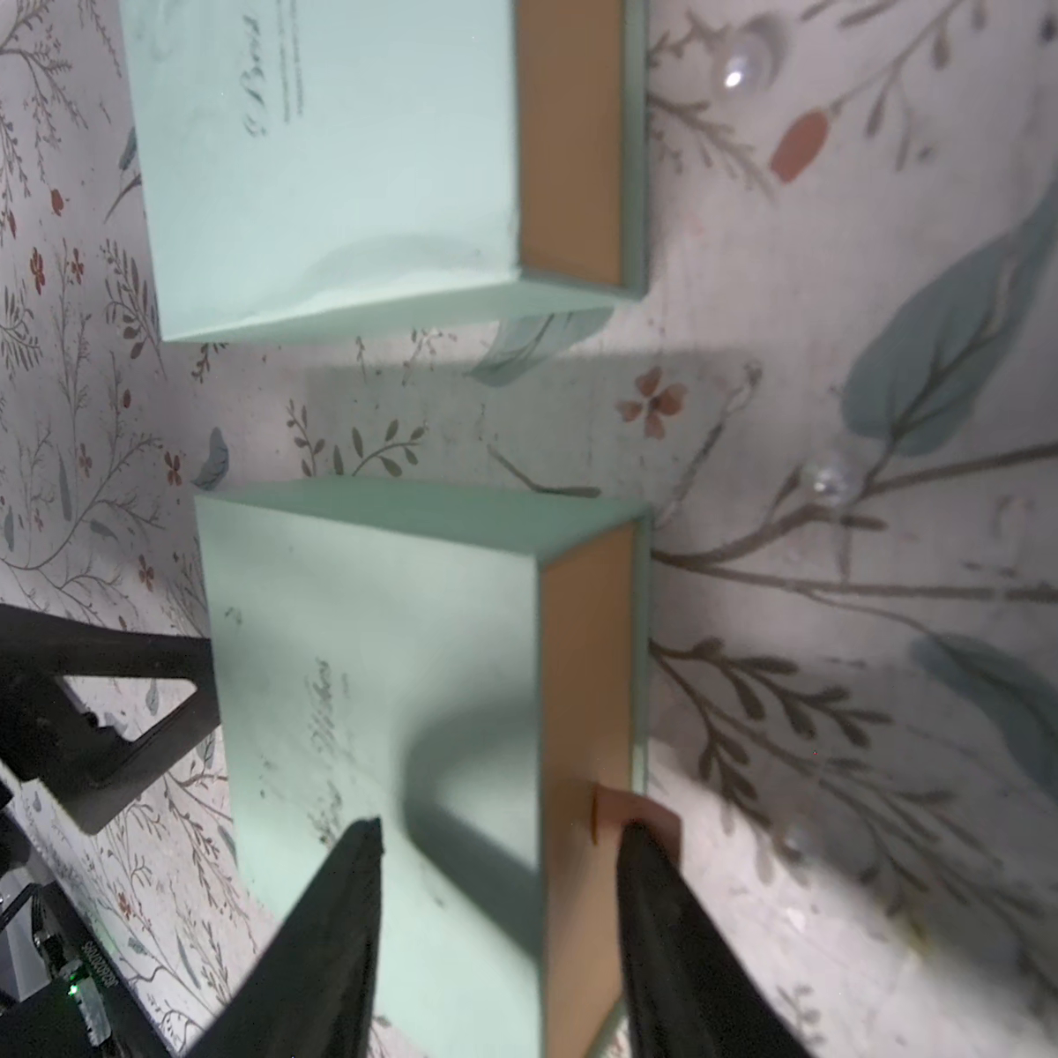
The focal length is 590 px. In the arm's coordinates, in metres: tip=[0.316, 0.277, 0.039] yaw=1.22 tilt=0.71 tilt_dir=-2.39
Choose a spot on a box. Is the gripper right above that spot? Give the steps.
Box: at (432, 619)
Where the gripper would land: (507, 857)
Gap right in the image ≈ -0.008 m
Gap up in the image ≈ 0.037 m
Image right, in the arm's axes = (cos(yaw), sin(yaw)) = (cos(1.22), sin(1.22)) = (0.344, 0.939)
Image up, in the arm's axes = (-sin(yaw), cos(yaw)) = (-0.939, 0.344)
Move = gap right × image right + gap up × image up = -0.008 × (0.344, 0.939) + 0.037 × (-0.939, 0.344) = (-0.037, 0.005) m
New position = tip + move = (0.316, 0.277) + (-0.037, 0.005) = (0.279, 0.282) m
Length of the move = √((-0.037)² + 0.005²) = 0.037 m
Lined up (within 0.02 m)? 0.037 ≥ 0.02, so no
